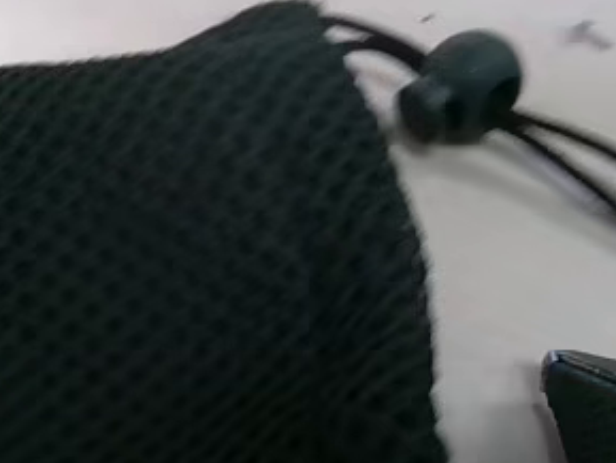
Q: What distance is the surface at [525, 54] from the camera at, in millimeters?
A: Approximately 149 mm.
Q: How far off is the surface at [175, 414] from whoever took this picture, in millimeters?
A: Approximately 92 mm.
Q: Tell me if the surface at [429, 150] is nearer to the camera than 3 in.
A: No.
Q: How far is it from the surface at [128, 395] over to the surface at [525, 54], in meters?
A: Approximately 0.091 m.
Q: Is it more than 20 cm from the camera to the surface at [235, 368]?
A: No.
